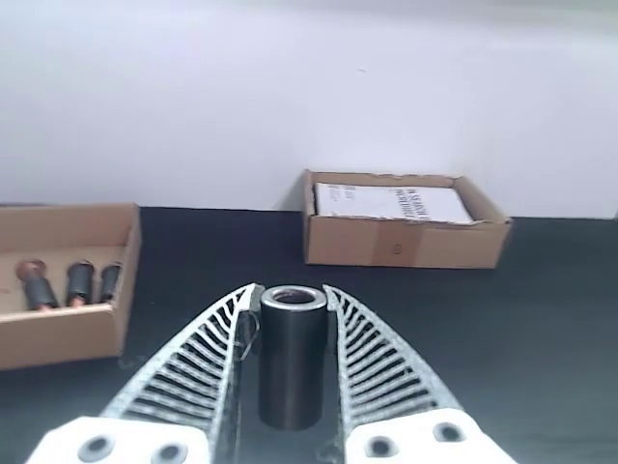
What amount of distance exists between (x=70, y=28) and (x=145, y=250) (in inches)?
8.39

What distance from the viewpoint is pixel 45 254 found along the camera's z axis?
15.85 inches

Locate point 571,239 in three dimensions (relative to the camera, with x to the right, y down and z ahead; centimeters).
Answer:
(29.3, 1.6, 48.7)

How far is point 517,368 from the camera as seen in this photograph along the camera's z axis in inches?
12.24

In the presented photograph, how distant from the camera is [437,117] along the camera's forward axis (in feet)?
1.526

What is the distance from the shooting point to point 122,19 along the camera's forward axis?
396 millimetres

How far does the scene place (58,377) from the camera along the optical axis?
28.8cm

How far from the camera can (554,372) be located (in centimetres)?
30.8

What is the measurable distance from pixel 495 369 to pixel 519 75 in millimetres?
299

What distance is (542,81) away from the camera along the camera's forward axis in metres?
0.451

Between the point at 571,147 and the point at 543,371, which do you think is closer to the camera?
the point at 543,371

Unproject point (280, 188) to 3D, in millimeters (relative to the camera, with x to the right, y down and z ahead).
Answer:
(-29, -42, 499)

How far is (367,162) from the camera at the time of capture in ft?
1.604

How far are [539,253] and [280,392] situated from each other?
0.417 meters

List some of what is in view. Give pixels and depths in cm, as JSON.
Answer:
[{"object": "dark cylindrical sleeve", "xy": [293, 358], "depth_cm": 12.2}]

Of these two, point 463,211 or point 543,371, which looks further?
point 463,211

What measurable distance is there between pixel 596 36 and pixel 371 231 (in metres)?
0.297

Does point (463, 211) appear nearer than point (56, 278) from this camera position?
No
